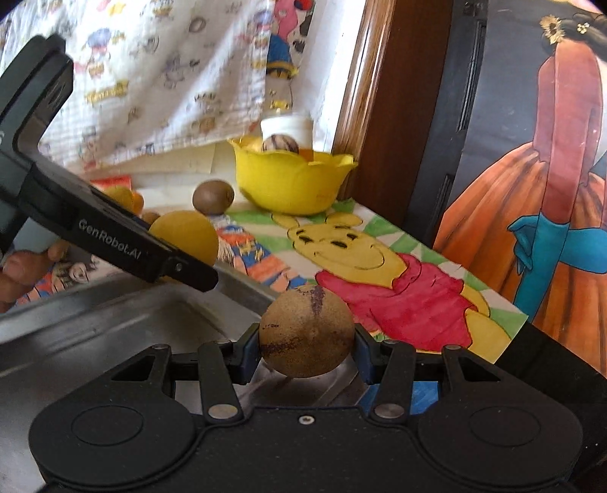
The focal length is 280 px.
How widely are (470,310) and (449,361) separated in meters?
0.25

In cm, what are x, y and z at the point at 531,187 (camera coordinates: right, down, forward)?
(45.3, -14.8, 42.4)

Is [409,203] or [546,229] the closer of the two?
[546,229]

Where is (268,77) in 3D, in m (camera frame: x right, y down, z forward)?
(-0.071, -0.341, 0.444)

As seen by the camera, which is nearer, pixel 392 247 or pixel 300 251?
pixel 300 251

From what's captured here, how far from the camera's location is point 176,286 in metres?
0.22

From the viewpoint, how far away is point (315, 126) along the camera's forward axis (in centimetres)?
57.5

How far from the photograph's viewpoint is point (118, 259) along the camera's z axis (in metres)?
0.11

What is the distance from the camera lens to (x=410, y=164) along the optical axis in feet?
1.99

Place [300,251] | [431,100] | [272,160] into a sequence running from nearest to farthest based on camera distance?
[300,251] < [272,160] < [431,100]

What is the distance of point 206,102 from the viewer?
1.311ft

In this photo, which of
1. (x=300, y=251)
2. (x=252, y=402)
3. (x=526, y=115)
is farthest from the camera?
(x=526, y=115)

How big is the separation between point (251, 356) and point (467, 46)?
754 millimetres

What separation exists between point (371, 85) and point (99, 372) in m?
0.56

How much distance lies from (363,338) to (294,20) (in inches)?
23.49

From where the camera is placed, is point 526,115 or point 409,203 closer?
point 526,115

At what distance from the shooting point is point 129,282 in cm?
20.1

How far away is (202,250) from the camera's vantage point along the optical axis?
7.64 inches

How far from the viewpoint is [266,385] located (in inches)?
5.95

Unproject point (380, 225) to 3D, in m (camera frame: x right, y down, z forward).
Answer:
(0.124, -0.059, 0.461)

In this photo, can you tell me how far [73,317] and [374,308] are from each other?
0.26 m

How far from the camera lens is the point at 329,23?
1.481 feet
